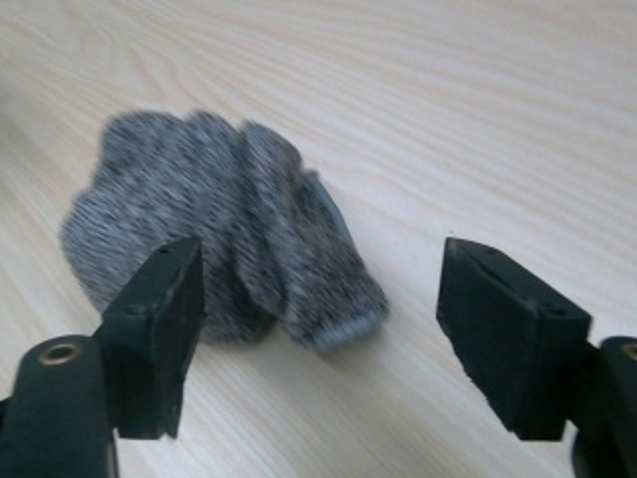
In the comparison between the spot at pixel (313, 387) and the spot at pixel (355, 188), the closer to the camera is the spot at pixel (313, 387).
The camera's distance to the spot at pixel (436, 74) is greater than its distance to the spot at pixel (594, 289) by 0.071 m.
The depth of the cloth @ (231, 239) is 0.161 m.
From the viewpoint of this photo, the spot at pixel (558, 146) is 0.215 m away.
